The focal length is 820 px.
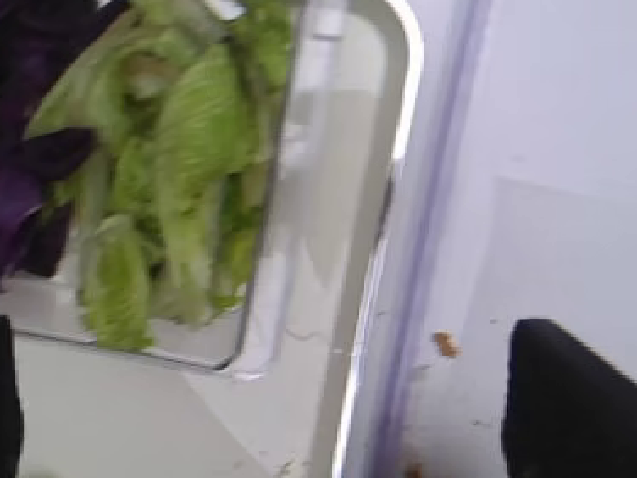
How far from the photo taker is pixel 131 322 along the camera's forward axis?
0.918 feet

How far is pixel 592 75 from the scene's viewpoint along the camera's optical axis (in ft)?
1.02

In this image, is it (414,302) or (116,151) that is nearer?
(116,151)

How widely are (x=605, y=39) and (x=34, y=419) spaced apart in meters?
0.27

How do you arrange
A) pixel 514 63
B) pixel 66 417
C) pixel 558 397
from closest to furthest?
pixel 558 397, pixel 514 63, pixel 66 417

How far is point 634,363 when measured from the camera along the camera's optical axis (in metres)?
0.33

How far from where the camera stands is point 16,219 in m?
0.30

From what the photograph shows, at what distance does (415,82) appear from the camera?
0.31 m

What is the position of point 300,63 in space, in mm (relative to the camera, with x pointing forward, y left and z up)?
(312, 7, 67)

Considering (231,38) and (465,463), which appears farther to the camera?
(465,463)

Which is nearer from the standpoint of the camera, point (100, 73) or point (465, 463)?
point (100, 73)

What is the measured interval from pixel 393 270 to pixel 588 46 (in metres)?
0.11

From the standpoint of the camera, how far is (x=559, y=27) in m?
0.31

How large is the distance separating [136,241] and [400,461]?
0.14 metres

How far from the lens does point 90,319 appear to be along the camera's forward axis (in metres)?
0.28

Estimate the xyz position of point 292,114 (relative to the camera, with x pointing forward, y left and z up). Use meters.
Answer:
(0.315, 0.010, 0.048)

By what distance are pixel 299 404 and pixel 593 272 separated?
4.86 inches

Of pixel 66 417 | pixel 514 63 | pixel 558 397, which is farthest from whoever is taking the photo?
pixel 66 417

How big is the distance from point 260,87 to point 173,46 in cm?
3.4

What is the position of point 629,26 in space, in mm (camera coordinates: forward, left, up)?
(309, -115, 79)

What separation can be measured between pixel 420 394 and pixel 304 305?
5.6 cm

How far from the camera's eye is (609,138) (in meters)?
0.32

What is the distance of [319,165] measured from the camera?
319 millimetres
